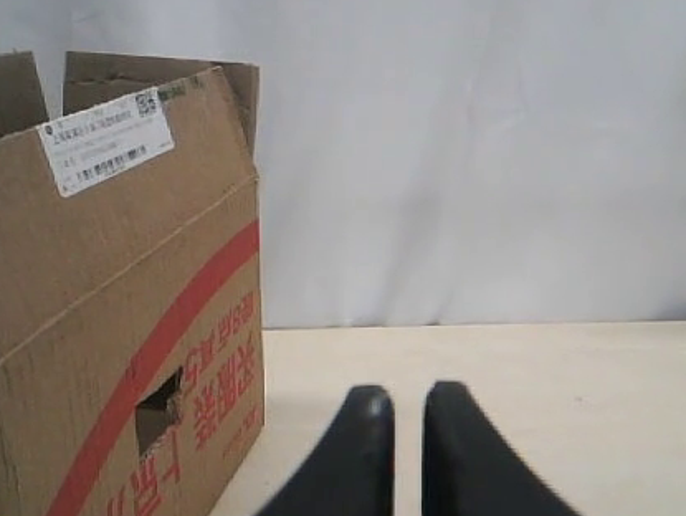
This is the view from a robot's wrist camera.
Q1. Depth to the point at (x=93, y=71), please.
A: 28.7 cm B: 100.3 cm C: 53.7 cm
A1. C

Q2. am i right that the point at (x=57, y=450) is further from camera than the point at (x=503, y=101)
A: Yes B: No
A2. B

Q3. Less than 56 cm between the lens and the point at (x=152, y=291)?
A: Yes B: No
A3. A

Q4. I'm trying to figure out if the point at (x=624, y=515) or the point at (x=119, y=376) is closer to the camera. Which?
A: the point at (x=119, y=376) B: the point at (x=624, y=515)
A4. A

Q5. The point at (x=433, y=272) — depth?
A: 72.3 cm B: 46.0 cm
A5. A

